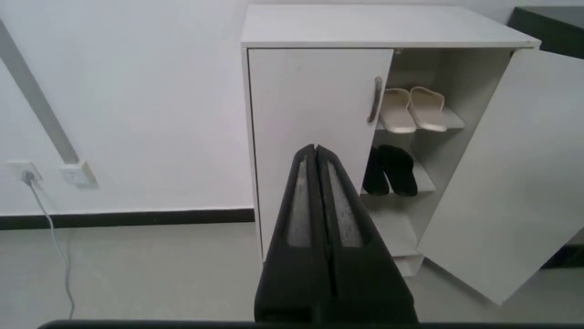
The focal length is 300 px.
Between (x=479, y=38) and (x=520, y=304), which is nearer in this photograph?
(x=479, y=38)

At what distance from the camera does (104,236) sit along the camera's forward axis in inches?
45.79

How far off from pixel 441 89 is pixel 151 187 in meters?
1.009

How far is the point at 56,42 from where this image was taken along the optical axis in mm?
753

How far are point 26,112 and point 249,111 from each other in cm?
76.6

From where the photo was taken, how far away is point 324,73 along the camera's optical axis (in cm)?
53.4

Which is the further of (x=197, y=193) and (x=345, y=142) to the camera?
(x=197, y=193)

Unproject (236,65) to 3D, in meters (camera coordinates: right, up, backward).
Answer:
(-0.146, 0.276, -0.804)

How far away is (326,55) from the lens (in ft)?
1.686

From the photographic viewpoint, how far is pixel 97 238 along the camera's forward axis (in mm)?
1153

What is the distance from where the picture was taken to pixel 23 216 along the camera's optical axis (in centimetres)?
113.8

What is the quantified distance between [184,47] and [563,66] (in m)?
0.815

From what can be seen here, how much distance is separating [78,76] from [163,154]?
31.8 cm

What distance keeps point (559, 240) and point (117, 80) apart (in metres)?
1.173

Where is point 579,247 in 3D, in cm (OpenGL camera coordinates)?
(106.5, -29.4, -108.4)

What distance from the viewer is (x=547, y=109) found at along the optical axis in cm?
56.9

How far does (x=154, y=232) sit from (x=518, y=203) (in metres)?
1.190

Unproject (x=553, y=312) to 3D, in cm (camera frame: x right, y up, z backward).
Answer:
(90.5, -49.9, -101.4)

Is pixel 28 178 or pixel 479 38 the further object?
pixel 28 178

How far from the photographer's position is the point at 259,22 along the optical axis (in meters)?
0.566

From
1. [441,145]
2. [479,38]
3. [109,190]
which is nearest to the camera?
[479,38]

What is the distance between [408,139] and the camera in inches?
39.93

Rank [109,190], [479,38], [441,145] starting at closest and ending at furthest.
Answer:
[479,38] → [441,145] → [109,190]
